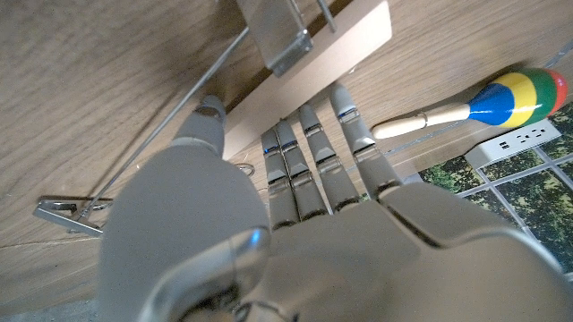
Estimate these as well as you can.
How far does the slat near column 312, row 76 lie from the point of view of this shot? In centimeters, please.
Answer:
Approximately 12.0 cm
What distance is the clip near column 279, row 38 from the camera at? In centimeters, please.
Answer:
Approximately 7.2 cm
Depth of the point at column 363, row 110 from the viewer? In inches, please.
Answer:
Approximately 8.2 in
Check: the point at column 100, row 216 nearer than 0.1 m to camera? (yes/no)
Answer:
No
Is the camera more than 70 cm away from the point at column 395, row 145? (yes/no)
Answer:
No
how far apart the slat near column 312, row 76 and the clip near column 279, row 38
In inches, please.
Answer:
Approximately 2.1 in
